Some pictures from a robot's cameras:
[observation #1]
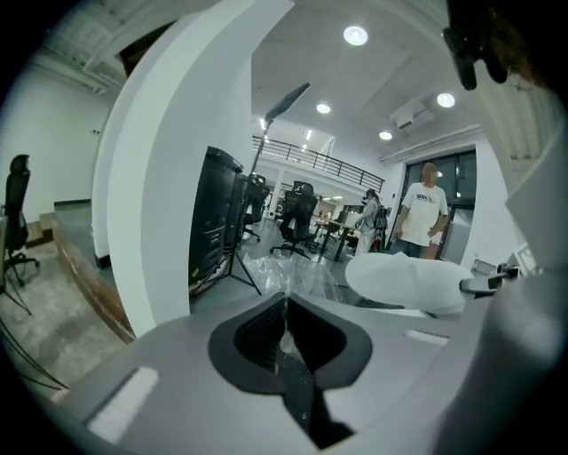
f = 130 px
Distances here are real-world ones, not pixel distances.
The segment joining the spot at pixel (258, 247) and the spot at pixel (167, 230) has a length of 1.86 metres.
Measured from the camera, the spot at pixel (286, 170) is 5.72 metres away.
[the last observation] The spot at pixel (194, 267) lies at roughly 0.78 metres from the camera.
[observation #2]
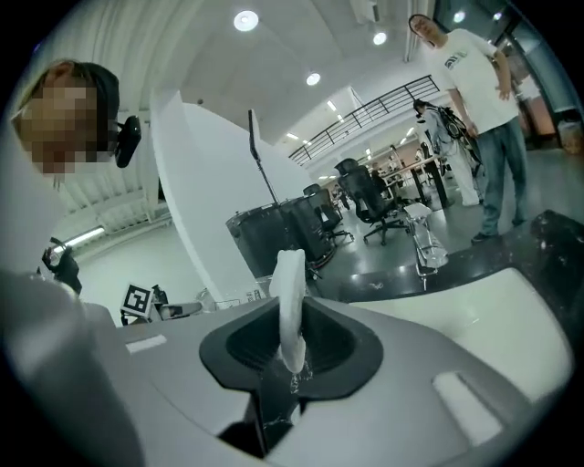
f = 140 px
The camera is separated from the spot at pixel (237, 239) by 1.16 metres.
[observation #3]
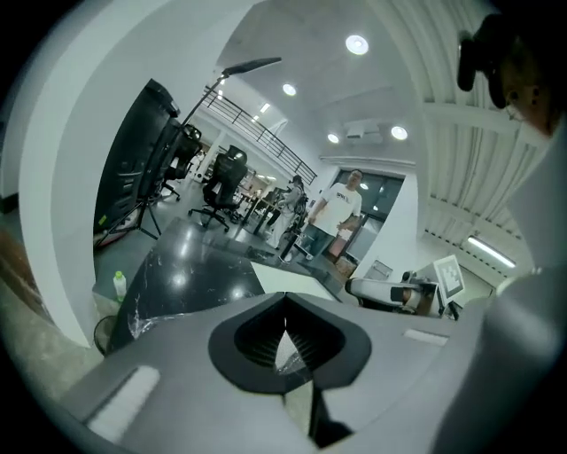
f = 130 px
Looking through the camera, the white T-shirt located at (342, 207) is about 1.66 metres away.
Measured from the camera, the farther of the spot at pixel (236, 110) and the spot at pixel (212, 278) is the spot at pixel (236, 110).
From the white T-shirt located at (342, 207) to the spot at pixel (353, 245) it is 3.75 metres.
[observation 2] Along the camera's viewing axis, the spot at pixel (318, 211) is 2.28 metres out.
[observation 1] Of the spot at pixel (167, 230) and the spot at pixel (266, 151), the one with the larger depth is the spot at pixel (266, 151).
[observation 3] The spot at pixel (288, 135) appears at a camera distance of 5.71 metres.
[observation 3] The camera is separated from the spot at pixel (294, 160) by 6.20 metres.
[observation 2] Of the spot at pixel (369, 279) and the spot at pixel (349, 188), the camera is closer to the spot at pixel (369, 279).
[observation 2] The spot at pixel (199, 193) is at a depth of 0.70 metres.
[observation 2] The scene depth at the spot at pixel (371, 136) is 4.12 metres.
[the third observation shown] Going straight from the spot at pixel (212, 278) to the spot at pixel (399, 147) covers 6.29 metres.
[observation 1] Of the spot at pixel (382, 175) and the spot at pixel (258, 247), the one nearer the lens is the spot at pixel (258, 247).
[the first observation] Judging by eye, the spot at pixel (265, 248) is 2.22 metres from the camera.
